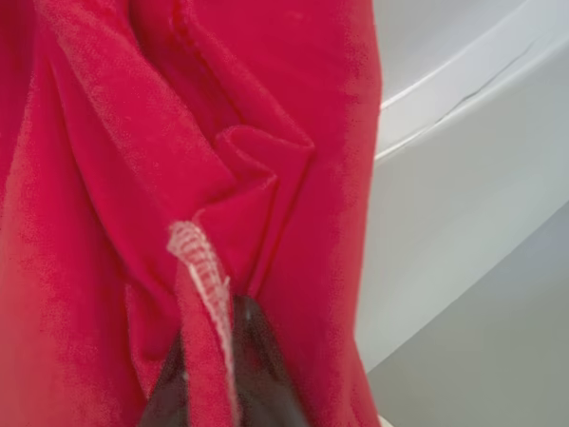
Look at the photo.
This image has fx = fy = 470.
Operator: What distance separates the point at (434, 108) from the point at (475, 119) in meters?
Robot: 0.016
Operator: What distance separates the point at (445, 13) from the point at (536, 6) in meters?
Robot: 0.027
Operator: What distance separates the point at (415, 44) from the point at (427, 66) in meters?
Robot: 0.009
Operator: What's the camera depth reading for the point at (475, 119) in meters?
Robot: 0.170
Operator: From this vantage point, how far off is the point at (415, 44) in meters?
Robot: 0.155
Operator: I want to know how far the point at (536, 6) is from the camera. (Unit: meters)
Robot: 0.152
